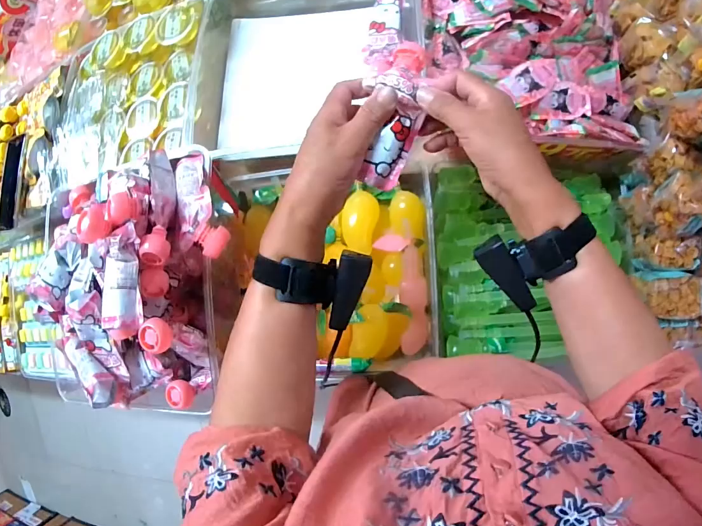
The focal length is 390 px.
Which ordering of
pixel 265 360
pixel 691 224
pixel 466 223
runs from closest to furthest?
pixel 265 360, pixel 691 224, pixel 466 223

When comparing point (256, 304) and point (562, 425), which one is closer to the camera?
point (562, 425)

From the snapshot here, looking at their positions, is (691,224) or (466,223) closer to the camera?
(691,224)

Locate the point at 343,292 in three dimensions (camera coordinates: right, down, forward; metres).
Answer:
(-0.007, 0.026, 0.348)

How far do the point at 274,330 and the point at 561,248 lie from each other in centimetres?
23.7

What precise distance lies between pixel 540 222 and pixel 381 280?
29.7 cm

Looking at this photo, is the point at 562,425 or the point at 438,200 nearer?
the point at 562,425

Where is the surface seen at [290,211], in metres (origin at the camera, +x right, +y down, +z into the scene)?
(-0.049, -0.042, 0.316)

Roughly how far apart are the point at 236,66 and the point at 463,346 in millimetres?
538

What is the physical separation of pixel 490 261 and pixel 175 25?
537mm

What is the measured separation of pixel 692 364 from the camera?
0.737ft

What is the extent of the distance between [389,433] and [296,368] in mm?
93

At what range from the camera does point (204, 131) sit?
572 mm

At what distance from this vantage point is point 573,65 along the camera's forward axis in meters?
0.40

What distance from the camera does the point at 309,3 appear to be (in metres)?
0.58

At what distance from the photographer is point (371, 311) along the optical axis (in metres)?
0.53

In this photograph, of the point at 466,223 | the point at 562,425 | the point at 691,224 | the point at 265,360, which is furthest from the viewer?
the point at 466,223

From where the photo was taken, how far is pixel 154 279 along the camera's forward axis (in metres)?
0.35

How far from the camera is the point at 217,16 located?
55.8 cm

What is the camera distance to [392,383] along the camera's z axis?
402 mm

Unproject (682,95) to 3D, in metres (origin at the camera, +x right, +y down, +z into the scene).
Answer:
(0.330, -0.189, 0.270)

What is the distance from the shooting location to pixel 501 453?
0.679 ft

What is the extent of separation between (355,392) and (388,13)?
1.690 feet
